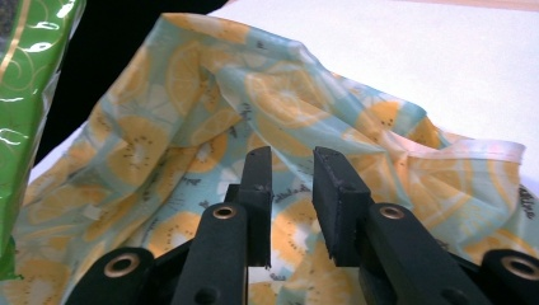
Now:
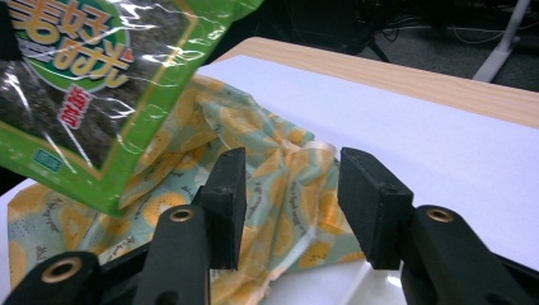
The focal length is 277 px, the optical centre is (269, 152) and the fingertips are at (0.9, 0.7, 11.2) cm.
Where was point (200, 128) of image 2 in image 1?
[215, 109]
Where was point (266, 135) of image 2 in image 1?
[346, 125]
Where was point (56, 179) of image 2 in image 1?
out of view
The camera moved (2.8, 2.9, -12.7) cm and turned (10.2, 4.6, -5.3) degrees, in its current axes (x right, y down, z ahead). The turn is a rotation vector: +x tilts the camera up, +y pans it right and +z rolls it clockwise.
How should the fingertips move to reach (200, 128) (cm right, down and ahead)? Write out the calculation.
In image 1: (215, 109)
Lens distortion: small
Corrected for the turn = (215, 109) rotated by (-10.2, -4.6, 5.3) degrees = (194, 152)
Parallax in y = 152 − 128 = 24 px
Pixels from centre = 152 − 152 = 0 px
Depth = (focal length × move down − pixels from centre × move ahead) ÷ parallax = (277 × 2.9 − 0 × (-12.7)) ÷ 24 = (803.3 − 0) ÷ 24 = 803.3 ÷ 24 = 33.5 cm
Right of the camera = (x − centre x) × depth ÷ focal length = (200 − 269) × 33.5 ÷ 277 = -8.3 cm
Down from the camera = (y − centre y) × depth ÷ focal length = (128 − 152) × 33.5 ÷ 277 = -2.9 cm
From the fingertips = (right, down, depth) − fingertips = (-8.3, -2.9, 33.5) − (0.9, 0.7, 11.2) = (-9.2, -3.6, 22.3) cm
Between the fingers? no
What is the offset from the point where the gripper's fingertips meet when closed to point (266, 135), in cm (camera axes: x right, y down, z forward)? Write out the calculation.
In image 1: (346, 125)
Lens distortion: small
Corrected for the turn = (346, 125) rotated by (-10.2, -4.6, 5.3) degrees = (322, 181)
Parallax in x = 322 − 266 = 56 px
Pixels from centre = 322 − 269 = 53 px
Depth = (focal length × move right − pixels from centre × move ahead) ÷ parallax = (277 × 2.8 − 53 × (-12.7)) ÷ 56 = (775.6 − (-673.1)) ÷ 56 = 1448.7 ÷ 56 = 25.9 cm
Right of the camera = (x − centre x) × depth ÷ focal length = (266 − 269) × 25.9 ÷ 277 = -0.3 cm
Down from the camera = (y − centre y) × depth ÷ focal length = (135 − 152) × 25.9 ÷ 277 = -1.6 cm
From the fingertips = (right, down, depth) − fingertips = (-0.3, -1.6, 25.9) − (0.9, 0.7, 11.2) = (-1.2, -2.3, 14.7) cm
Between the fingers? no
